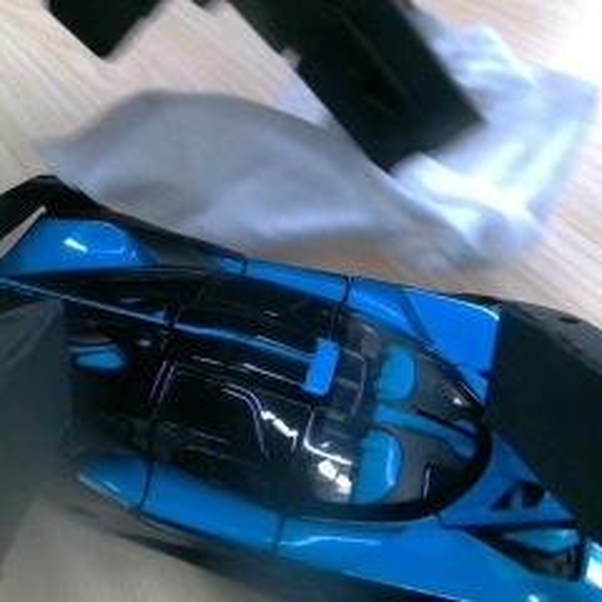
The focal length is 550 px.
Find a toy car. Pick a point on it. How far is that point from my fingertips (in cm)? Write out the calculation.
Where the fingertips would meet: at (273, 332), depth ~ 11.2 cm
Toy car: at (284, 440), depth ~ 9.6 cm
Forward = object depth - fingertip depth = 9.6 - 11.2 = -1.6 cm
Right of the fingertips ~ 0.1 cm
Down from the fingertips ~ 1.8 cm
Distance = sqrt(forward**2 + right**2 + down**2) = sqrt((-1.6)**2 + 0.1**2 + 1.8**2) = 2.4 cm
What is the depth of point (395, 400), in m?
0.10
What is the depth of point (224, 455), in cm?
9.7
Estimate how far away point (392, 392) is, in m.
0.10
